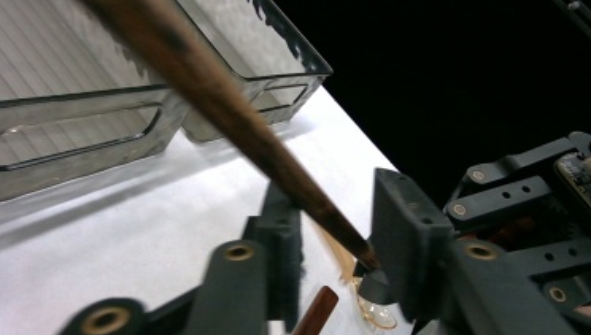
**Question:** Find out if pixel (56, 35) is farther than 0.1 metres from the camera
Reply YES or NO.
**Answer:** YES.

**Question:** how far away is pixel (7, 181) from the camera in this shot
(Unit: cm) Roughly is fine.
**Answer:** It's about 17 centimetres away.

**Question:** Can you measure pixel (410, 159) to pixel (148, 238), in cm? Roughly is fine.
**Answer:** Around 99 centimetres, point to point.

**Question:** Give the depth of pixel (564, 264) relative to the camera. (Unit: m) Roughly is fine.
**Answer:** 0.12 metres.

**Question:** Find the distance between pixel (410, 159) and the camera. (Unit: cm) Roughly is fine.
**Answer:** The camera is 109 centimetres from pixel (410, 159).

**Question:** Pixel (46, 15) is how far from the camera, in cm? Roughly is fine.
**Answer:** Roughly 27 centimetres from the viewpoint.

